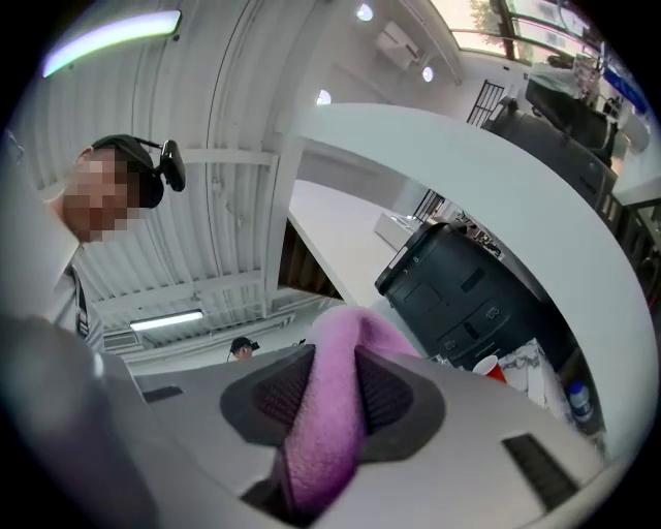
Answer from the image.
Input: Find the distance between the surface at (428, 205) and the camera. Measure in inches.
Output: 187.0 inches
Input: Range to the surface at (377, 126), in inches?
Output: 16.5 inches
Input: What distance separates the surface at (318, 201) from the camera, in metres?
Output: 2.080 metres
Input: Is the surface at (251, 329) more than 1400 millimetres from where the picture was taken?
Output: Yes
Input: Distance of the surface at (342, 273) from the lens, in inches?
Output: 45.2 inches
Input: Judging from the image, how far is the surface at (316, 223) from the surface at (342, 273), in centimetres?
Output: 71.0 centimetres
